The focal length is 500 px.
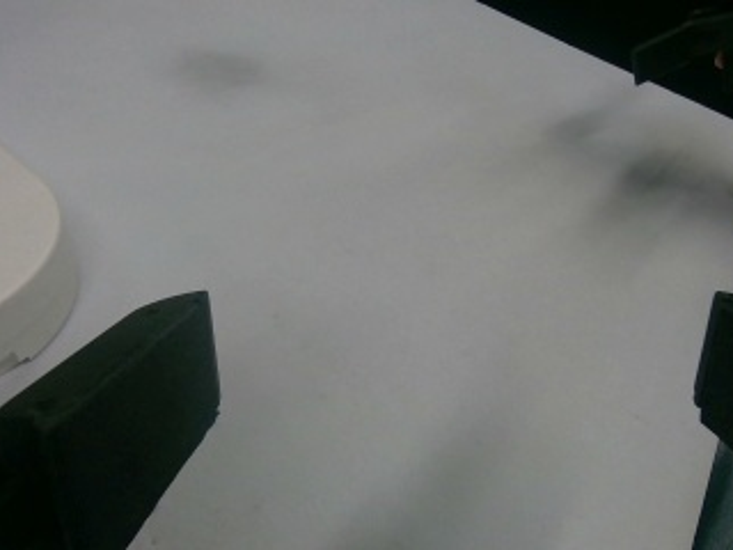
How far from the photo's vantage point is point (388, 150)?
0.305 m

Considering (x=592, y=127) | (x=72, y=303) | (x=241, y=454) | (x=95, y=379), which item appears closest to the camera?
(x=95, y=379)

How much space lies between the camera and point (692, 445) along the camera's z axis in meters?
0.192

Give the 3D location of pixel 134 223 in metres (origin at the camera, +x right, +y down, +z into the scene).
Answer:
(-0.100, -0.022, 0.224)

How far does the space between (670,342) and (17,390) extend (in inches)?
10.51

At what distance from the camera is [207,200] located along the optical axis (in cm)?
24.3

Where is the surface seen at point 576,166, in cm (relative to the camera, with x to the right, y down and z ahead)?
(14.8, -7.7, 33.9)

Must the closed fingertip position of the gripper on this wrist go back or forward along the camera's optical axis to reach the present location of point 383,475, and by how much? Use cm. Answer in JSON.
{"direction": "forward", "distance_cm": 5.2}

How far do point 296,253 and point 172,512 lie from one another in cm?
11.6

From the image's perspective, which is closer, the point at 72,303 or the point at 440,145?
the point at 72,303

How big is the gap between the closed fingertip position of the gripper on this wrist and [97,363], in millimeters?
70

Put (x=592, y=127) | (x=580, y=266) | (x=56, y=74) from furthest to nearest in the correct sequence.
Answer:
(x=592, y=127), (x=56, y=74), (x=580, y=266)

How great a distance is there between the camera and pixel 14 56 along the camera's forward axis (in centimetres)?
29.6

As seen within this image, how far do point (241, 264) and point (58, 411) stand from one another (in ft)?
0.533

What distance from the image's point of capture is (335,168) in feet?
0.924

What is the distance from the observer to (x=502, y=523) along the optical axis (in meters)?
0.159

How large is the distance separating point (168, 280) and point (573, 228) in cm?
22.0

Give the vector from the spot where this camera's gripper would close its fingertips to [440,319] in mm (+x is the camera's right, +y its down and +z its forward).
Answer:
(13, 12, 104)

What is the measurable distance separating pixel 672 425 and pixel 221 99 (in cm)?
29.6

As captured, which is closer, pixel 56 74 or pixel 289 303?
pixel 289 303

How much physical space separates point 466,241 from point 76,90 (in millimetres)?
228

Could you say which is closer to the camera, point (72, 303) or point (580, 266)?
point (72, 303)

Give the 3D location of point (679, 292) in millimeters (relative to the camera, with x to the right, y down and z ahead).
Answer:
(175, 10, 262)

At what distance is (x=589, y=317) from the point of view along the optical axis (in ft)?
0.770

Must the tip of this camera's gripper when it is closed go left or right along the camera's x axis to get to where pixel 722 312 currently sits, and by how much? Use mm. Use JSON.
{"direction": "right", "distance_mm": 39}

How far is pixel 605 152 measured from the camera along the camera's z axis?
1.193 ft

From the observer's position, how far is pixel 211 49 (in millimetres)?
351
